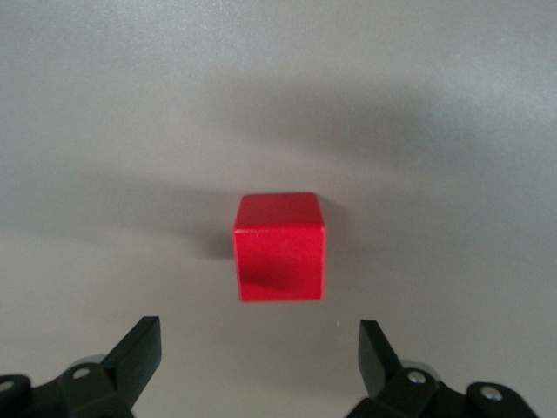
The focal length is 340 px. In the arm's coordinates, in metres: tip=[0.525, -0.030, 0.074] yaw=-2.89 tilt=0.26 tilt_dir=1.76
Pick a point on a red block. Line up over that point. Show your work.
Red block: pixel (279, 248)
Where the gripper would land: (264, 299)
Offset right in the image: about 0.010 m
Offset up in the image: about 0.034 m
Image right, in the arm's axes = (cos(yaw), sin(yaw)) = (cos(-2.89), sin(-2.89)) = (-0.969, -0.249)
Image up, in the arm's axes = (-sin(yaw), cos(yaw)) = (0.249, -0.969)
Move = offset right * image right + offset up * image up = 0.010 * (-0.969, -0.249) + 0.034 * (0.249, -0.969) = (-0.001, -0.035) m
New position = tip + move = (0.525, -0.030) + (-0.001, -0.035) = (0.524, -0.065) m
Length of the move = sqrt((-0.001)^2 + (-0.035)^2) = 0.035 m
Lined up before moving (within 0.02 m)? 0.035 >= 0.02, so no
